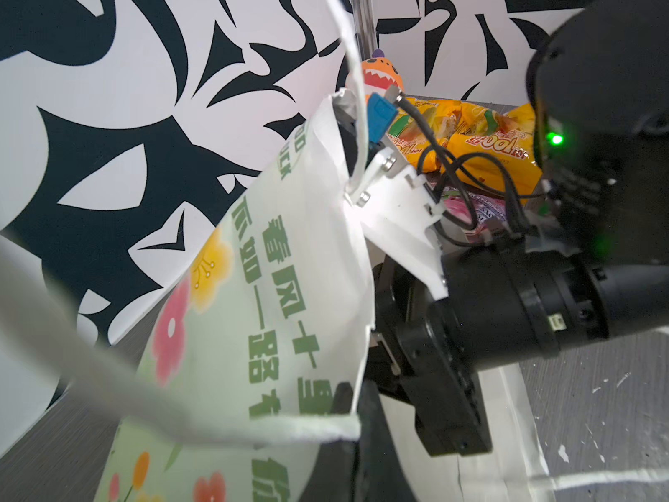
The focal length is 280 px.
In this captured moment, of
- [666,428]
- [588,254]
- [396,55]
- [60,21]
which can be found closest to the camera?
[588,254]

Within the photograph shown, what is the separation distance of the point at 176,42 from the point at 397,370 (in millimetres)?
490

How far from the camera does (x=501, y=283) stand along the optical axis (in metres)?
0.116

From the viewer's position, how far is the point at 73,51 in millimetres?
330

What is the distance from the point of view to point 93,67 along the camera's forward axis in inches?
13.62

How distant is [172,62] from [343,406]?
491 mm

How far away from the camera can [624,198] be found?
7.0cm

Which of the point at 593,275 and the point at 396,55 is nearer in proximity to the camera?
the point at 593,275

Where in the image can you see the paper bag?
(273, 304)

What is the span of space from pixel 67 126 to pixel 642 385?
2.150 ft

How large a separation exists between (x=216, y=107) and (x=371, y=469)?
1.722 ft

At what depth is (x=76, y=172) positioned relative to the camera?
14.40 inches

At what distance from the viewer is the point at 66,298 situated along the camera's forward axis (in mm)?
399

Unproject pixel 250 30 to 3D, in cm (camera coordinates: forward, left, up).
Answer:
(47.1, 14.0, 34.8)

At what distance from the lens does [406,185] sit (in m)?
0.127

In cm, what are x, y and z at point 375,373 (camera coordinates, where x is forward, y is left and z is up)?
(15.6, -2.3, -6.3)

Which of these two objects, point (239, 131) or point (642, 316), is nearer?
point (642, 316)

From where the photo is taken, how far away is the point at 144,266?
0.457 m
